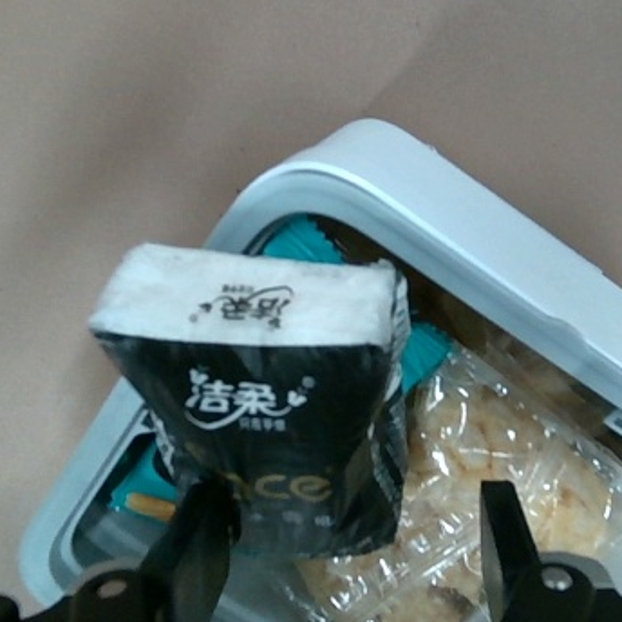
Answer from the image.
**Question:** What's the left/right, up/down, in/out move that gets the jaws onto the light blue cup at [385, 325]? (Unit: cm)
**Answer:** I can't find the light blue cup in this picture.

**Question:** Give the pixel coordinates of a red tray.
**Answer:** I can't find the red tray in this picture.

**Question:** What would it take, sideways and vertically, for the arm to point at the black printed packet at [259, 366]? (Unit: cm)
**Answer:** The offset is 1 cm to the left and 5 cm up.

